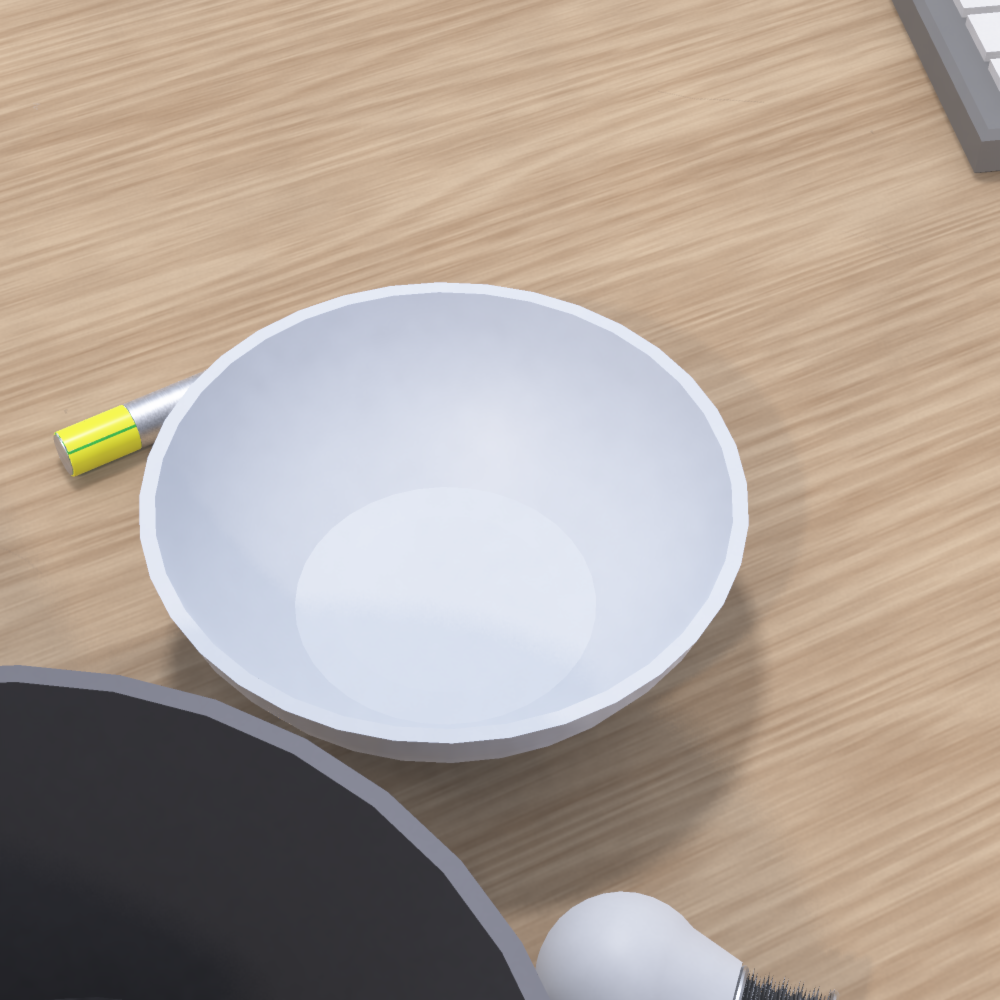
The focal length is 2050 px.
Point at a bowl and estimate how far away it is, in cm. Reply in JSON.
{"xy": [443, 519], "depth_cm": 43.6}
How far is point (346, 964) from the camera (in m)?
0.321
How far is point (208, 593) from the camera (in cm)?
40.1
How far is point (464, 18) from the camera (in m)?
0.559
